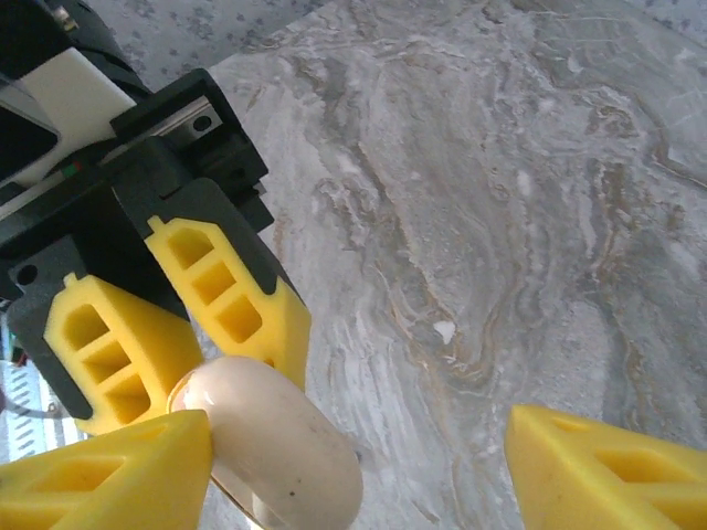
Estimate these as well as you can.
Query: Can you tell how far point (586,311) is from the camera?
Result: ~375 mm.
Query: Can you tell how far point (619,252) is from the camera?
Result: ~393 mm.
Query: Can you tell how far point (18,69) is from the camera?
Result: ~98 mm.
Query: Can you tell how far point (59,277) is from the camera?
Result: ~119 mm.
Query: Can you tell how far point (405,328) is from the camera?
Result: ~402 mm.
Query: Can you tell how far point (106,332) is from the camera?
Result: ~125 mm.
